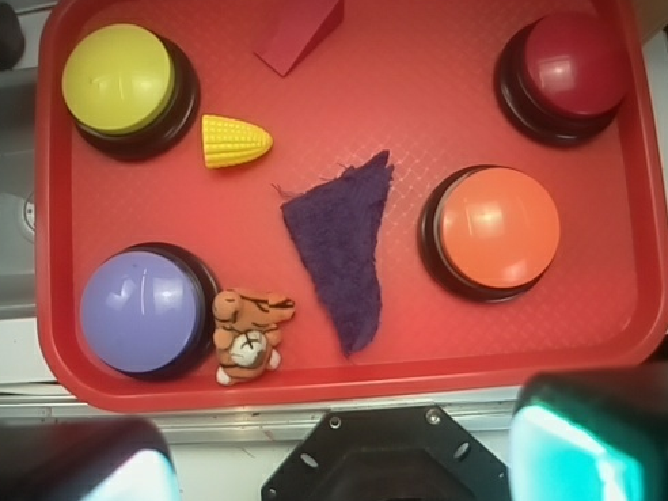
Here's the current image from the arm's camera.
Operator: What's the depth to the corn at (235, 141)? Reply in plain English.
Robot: I'd estimate 274 mm.
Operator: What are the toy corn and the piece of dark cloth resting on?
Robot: They are resting on a red tray.
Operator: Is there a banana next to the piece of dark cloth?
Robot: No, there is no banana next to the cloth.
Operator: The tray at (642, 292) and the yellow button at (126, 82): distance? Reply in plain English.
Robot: That's roughly 355 mm.
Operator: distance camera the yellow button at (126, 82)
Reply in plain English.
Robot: About 271 mm from the camera.
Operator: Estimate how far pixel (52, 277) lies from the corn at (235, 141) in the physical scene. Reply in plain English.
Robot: Roughly 146 mm.
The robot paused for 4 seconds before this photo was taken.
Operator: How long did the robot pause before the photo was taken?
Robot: The robot paused for 4 seconds.
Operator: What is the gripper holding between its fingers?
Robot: The gripper is not holding anything.
